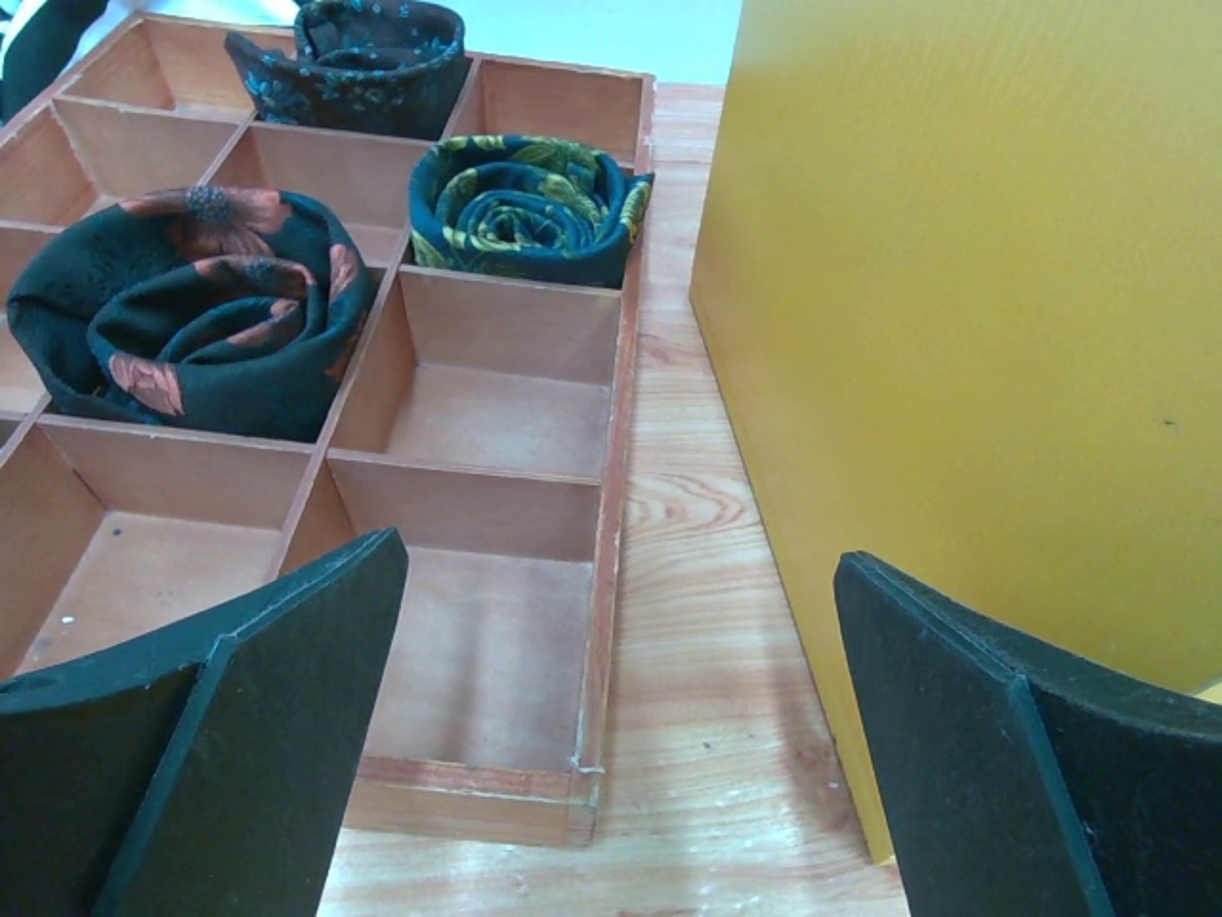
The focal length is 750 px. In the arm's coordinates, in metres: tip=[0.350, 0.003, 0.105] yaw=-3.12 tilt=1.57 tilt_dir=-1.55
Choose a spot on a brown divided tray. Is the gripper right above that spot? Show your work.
Brown divided tray: pixel (478, 428)
Spot straight below the gripper: (607, 658)
Error right in the image ≈ -0.052 m
Error up in the image ≈ 0.109 m
Image right, in the arm's axes = (cos(yaw), sin(yaw)) = (cos(-3.12), sin(-3.12)) = (-1.000, -0.022)
Image up, in the arm's axes = (-sin(yaw), cos(yaw)) = (0.022, -1.000)
Move = error right × image right + error up × image up = -0.052 × (-1.000, -0.022) + 0.109 × (0.022, -1.000) = (0.054, -0.108) m
Target = tip + move = (0.350, 0.003) + (0.054, -0.108) = (0.404, -0.105) m
Distance to move = √(0.054² + (-0.108)²) = 0.121 m
Lined up (within 0.02 m)? 0.121 ≥ 0.02, so no
